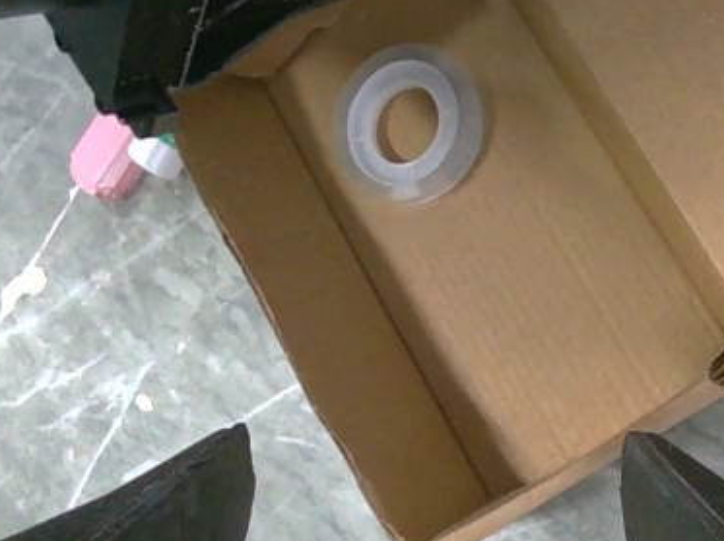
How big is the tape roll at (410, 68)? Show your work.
Physical size ≈ 5.1 cm
Opposite edges: (410, 45), (410, 200)
Size in the image = 200 - 45 = 155 px
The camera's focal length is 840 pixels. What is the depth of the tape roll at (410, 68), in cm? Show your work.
Distance from the camera = focal length · physical size / size in the image = 840 · 5.1 / 155 = 27.6 cm
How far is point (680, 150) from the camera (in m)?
0.188
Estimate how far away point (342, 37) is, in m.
0.283
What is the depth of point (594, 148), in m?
0.248
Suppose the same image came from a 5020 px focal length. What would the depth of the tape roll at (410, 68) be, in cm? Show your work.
Distance from the camera = focal length · physical size / size in the image = 5020 · 5.1 / 155 = 165.2 cm
